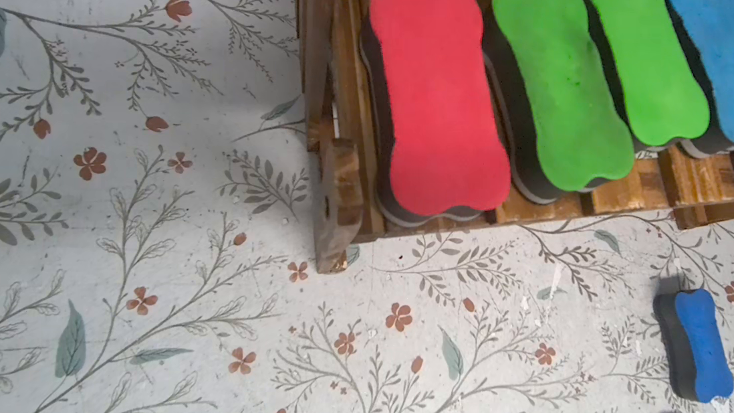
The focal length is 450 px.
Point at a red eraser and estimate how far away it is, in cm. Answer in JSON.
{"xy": [437, 108], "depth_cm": 13.1}
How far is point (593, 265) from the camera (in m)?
0.330
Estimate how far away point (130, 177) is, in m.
0.259
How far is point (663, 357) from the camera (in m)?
0.328
